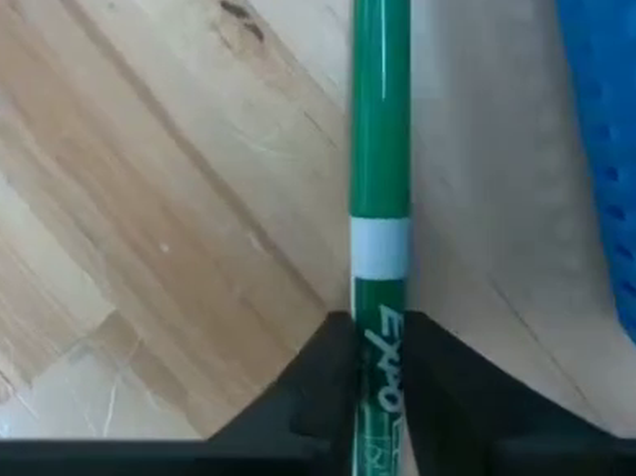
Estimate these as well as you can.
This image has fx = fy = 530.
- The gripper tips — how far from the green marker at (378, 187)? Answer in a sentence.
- Distance is 3.0 centimeters.
